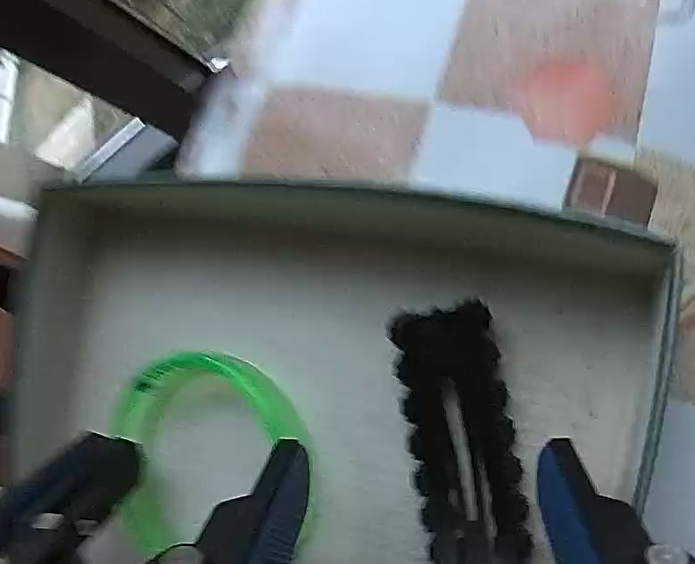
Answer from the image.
Find the distance between the spot at pixel (680, 493) and the camera.
Answer:
119 mm
Depth check: which is nearer the camera, the spot at pixel (30, 539) or the spot at pixel (28, 46)?
Answer:
the spot at pixel (30, 539)
What's the camera's distance to the spot at pixel (271, 250)?
Answer:
175 mm
distance camera the spot at pixel (442, 418)
Answer:
140 mm
Find the distance between the spot at pixel (662, 44) and the camera.
Answer:
138 mm
How far from the camera would you say the spot at pixel (364, 252) is?
Answer:
160 mm
How long would a straight line from the spot at pixel (364, 252) to the spot at pixel (680, 493) be?
Answer:
113 mm
